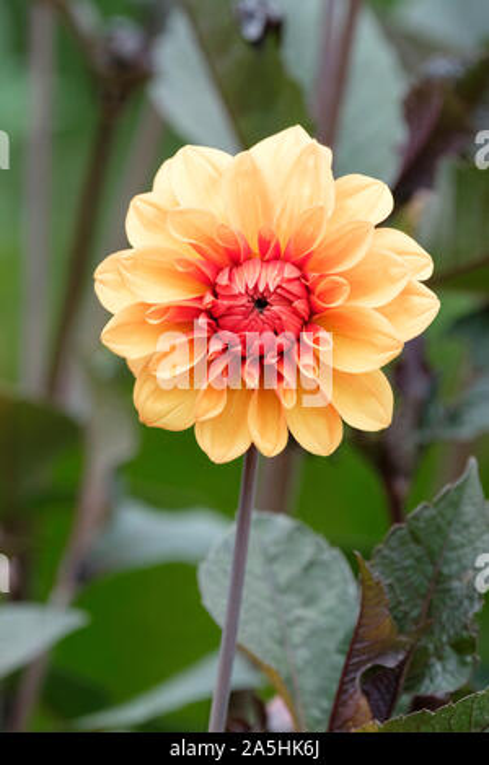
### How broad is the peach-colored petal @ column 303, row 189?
1.5 cm

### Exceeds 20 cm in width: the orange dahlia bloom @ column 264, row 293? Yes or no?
No

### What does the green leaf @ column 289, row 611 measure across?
5.1 cm

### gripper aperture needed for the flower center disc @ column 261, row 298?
2.7 cm

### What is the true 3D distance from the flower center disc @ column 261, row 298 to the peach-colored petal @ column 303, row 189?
3.4 cm

